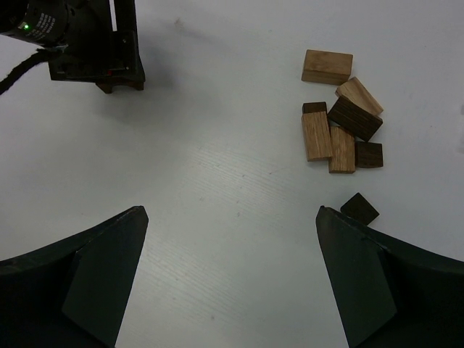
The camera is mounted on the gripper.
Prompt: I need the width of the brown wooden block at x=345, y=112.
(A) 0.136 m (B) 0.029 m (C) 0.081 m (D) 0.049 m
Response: B

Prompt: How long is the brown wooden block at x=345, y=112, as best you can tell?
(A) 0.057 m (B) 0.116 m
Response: A

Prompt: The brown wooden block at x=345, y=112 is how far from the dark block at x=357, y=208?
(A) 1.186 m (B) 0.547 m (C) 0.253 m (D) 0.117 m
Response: D

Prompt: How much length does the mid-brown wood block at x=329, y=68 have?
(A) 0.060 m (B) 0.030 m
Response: A

